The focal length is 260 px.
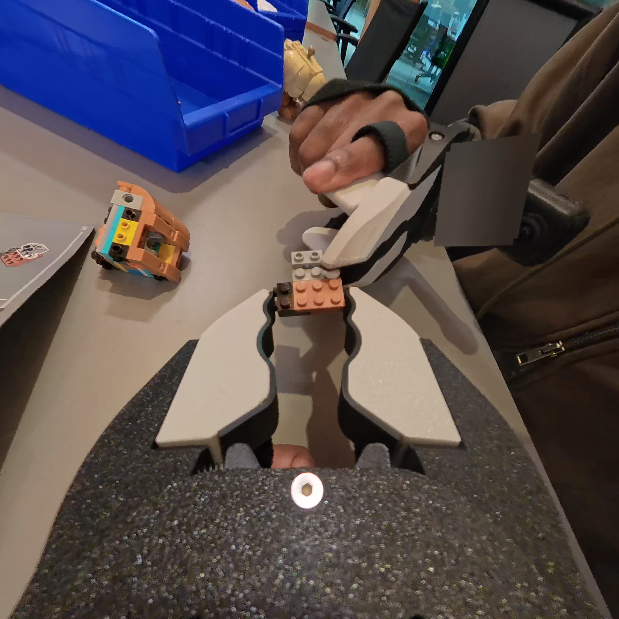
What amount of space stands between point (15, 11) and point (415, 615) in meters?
0.387

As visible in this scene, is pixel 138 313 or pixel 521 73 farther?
pixel 521 73

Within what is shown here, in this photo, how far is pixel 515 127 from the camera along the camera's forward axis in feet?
0.899

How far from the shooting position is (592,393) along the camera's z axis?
0.593 ft

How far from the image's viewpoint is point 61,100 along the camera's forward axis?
244mm

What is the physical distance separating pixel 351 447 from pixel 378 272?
11.2 cm

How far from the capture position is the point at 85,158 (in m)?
0.237

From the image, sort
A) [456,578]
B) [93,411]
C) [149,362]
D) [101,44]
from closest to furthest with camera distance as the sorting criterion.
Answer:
1. [456,578]
2. [93,411]
3. [149,362]
4. [101,44]

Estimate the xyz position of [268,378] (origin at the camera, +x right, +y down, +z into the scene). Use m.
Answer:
(-0.012, 0.020, 0.078)

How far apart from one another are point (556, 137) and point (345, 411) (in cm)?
32.4

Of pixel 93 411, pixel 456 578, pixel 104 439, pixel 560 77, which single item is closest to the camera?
pixel 456 578

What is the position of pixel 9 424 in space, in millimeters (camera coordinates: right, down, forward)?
(-140, 54, 122)

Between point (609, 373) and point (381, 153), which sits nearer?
point (381, 153)

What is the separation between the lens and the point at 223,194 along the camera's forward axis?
0.874 feet

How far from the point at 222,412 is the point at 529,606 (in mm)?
64

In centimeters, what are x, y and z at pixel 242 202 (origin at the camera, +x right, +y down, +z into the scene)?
(-6.9, -11.0, 26.9)

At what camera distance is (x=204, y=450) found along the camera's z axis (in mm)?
61

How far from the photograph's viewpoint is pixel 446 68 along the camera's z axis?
27.90 inches

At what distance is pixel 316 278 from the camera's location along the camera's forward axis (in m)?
0.134

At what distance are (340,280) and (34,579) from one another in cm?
12.2

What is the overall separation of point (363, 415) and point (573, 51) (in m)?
0.399

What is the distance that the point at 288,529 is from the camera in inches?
1.76

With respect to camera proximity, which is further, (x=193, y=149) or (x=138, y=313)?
(x=193, y=149)
